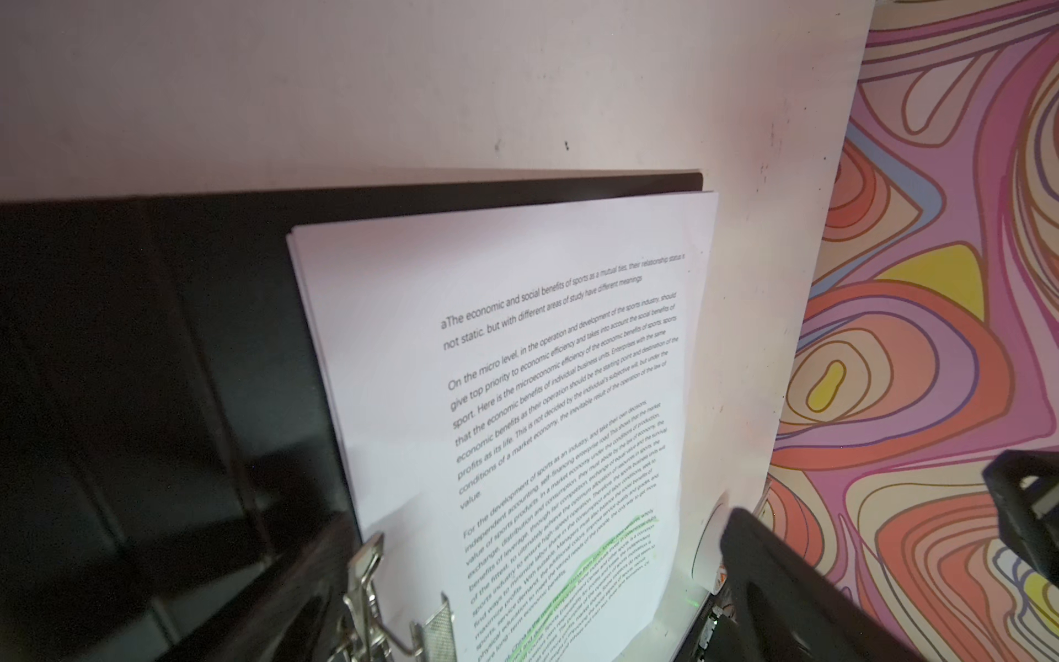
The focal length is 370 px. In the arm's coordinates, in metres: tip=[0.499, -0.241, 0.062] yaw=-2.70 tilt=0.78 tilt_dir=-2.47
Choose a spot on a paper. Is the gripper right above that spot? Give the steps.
Paper: at (505, 327)
Going straight down, the gripper lands at: (438, 461)
Error right in the picture ≈ 0.030 m
Error up in the picture ≈ 0.038 m
Picture right, in the arm's axes = (cos(yaw), sin(yaw)) = (cos(-2.70), sin(-2.70)) = (-0.904, -0.427)
Picture up, in the arm's axes = (-sin(yaw), cos(yaw)) = (0.427, -0.904)
Move = error right × picture right + error up × picture up = 0.030 × (-0.904, -0.427) + 0.038 × (0.427, -0.904) = (-0.011, -0.047) m
Target = tip + move = (0.499, -0.241) + (-0.011, -0.047) = (0.488, -0.288) m
Length of the move = √((-0.011)² + (-0.047)²) = 0.048 m
Lined up (within 0.02 m)? 0.048 ≥ 0.02, so no
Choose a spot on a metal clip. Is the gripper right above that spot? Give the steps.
Metal clip: at (365, 638)
Going straight down, the gripper lands at: (438, 461)
Error right in the picture ≈ -0.030 m
Error up in the picture ≈ -0.044 m
Picture right, in the arm's axes = (cos(yaw), sin(yaw)) = (cos(-2.70), sin(-2.70)) = (-0.904, -0.427)
Picture up, in the arm's axes = (-sin(yaw), cos(yaw)) = (0.427, -0.904)
Move = error right × picture right + error up × picture up = -0.030 × (-0.904, -0.427) + (-0.044) × (0.427, -0.904) = (0.008, 0.053) m
Target = tip + move = (0.499, -0.241) + (0.008, 0.053) = (0.507, -0.188) m
Length of the move = √(0.008² + 0.053²) = 0.054 m
Lined up (within 0.02 m)? 0.054 ≥ 0.02, so no
